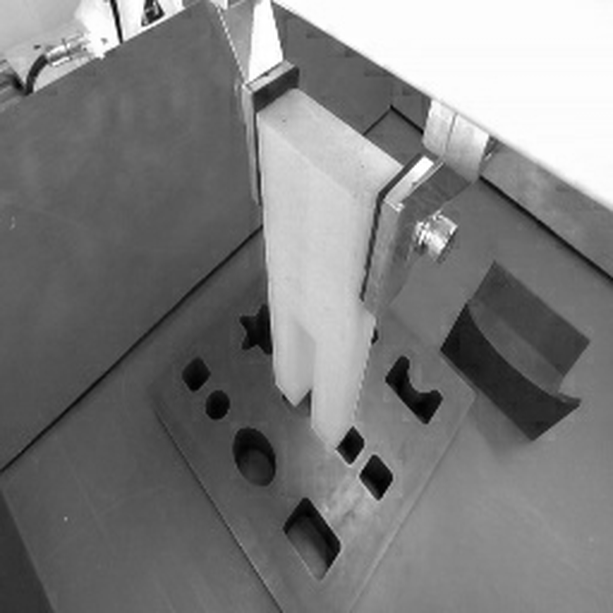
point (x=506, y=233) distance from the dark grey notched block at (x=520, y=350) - 146 millimetres
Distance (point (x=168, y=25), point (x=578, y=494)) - 566 millimetres
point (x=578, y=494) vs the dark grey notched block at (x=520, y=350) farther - the dark grey notched block at (x=520, y=350)
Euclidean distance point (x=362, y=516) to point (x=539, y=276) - 356 millimetres
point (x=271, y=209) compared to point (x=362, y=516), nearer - point (x=271, y=209)
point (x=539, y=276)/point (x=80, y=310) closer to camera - point (x=80, y=310)
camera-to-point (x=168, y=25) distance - 406 millimetres
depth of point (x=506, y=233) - 519 millimetres
